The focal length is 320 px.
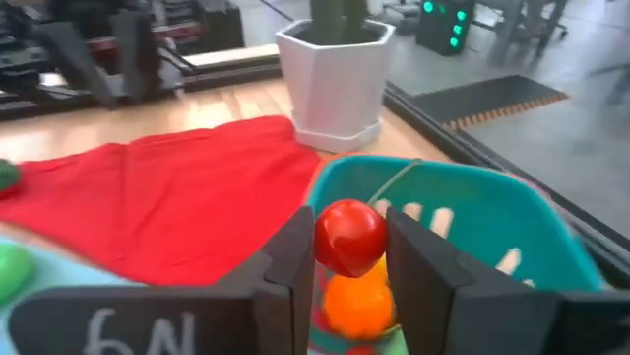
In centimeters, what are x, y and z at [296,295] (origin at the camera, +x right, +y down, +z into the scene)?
(-0.4, 2.5, 6.8)

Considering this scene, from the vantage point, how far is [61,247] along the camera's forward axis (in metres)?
0.30

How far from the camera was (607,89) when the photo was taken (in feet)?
8.40

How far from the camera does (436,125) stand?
442mm

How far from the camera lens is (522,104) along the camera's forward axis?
2.36 metres

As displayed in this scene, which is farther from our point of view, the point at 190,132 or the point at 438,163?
the point at 190,132

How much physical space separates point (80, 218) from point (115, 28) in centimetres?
19.2

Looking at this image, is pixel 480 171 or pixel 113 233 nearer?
pixel 480 171

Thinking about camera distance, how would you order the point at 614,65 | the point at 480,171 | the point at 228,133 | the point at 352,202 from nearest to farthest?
1. the point at 352,202
2. the point at 480,171
3. the point at 228,133
4. the point at 614,65

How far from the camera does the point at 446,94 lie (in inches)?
98.01

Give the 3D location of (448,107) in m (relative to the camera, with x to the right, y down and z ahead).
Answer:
(0.972, -0.493, 2.317)

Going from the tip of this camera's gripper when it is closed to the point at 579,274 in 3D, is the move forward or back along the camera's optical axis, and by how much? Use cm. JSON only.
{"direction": "forward", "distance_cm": 6.1}

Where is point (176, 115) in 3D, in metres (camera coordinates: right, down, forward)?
(-0.217, -0.094, 0.502)

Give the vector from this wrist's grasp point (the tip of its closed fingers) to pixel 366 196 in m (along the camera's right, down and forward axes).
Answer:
(0.036, 0.000, 0.175)

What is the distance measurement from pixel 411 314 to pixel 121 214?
339mm

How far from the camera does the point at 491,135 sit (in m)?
2.04

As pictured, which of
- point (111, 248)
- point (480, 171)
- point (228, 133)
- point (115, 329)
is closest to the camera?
point (115, 329)

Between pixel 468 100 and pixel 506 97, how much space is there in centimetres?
32.6

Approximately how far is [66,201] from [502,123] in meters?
2.42

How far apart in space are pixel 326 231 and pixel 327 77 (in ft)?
0.95

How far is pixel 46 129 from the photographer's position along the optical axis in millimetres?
469

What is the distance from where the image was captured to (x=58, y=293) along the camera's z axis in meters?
0.04

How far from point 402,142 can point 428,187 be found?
0.600 feet

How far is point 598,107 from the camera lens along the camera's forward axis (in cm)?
233.2

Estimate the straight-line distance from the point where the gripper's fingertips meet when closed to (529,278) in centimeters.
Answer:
17.6

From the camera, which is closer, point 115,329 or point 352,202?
point 115,329

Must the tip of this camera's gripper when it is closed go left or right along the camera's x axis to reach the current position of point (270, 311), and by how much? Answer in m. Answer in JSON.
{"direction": "left", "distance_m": 0.017}
